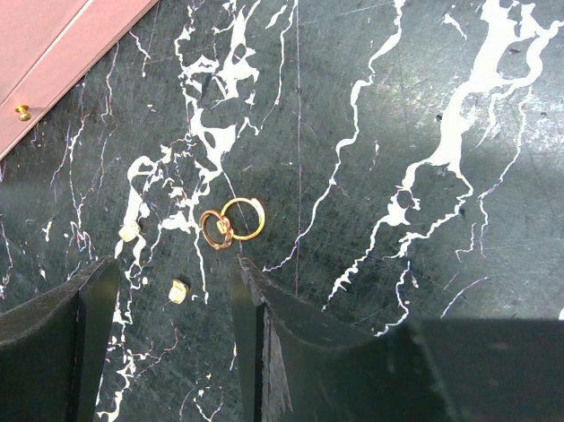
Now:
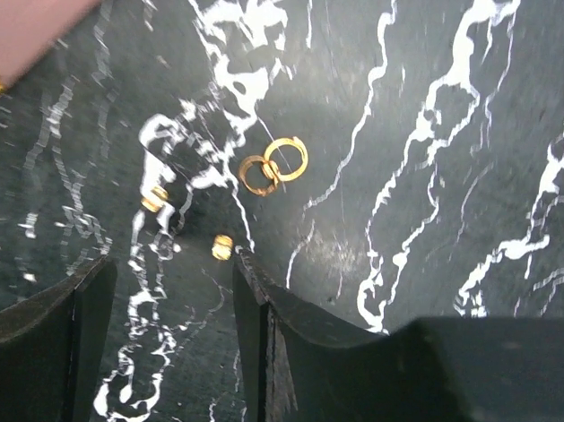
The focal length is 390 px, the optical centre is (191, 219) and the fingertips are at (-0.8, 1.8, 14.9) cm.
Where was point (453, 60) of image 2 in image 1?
[440, 139]
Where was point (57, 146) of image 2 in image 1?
[70, 169]
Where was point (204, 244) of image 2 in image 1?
[166, 283]
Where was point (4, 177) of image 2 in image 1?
[36, 187]
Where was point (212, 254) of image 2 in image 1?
[169, 296]
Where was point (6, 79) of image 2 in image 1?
[36, 109]
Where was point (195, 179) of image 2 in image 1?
[164, 219]
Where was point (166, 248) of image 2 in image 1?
[136, 278]
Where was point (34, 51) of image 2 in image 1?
[59, 87]
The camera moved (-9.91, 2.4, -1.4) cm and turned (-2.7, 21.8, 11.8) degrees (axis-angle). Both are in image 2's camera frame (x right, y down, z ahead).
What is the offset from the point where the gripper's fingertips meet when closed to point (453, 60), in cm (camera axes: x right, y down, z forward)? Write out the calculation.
Same point in image 1: (440, 139)
Lens distortion: small
Corrected for the turn = (440, 139) rotated by (2.7, -21.8, -11.8) degrees = (248, 103)
Shift in x = 248 - 453 = -205 px
Pixels from centre = 248 - 191 = 57 px
Depth = (focal length × move right - pixels from centre × move ahead) / shift = (390 × (-9.91) - 57 × (-1.4)) / (-205) = (-3864.9 - (-79.8)) / (-205) = -3785.1 / (-205) = 18.5 cm
Right of the camera ≈ 12.6 cm
Down from the camera ≈ -7.6 cm
Offset = (right, down, depth) - fingertips = (12.6, -7.6, 18.5) - (-0.8, 1.8, 14.9) = (13.4, -9.4, 3.6) cm
Would closing now pinch that exact spot? no
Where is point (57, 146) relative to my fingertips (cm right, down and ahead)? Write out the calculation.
Same point in image 1: (70, 169)
Lens distortion: small
Corrected for the turn = (70, 169) rotated by (2.7, -21.8, -11.8) degrees = (-139, 186)
Shift in x = -139 - 57 = -196 px
Pixels from centre = -139 - 191 = -330 px
Depth = (focal length × move right - pixels from centre × move ahead) / shift = (390 × (-9.91) - (-330) × (-1.4)) / (-196) = (-3864.9 - 462) / (-196) = -4326.9 / (-196) = 22.1 cm
Right of the camera = (x - centre x) × depth / focal length = (57 - 191) × 22.1 / 390 = -7.6 cm
Down from the camera = (y - centre y) × depth / focal length = (146 - 219) × 22.1 / 390 = -4.1 cm
Offset = (right, down, depth) - fingertips = (-7.6, -4.1, 22.1) - (-0.8, 1.8, 14.9) = (-6.8, -5.9, 7.2) cm
Would closing now pinch that exact spot? no
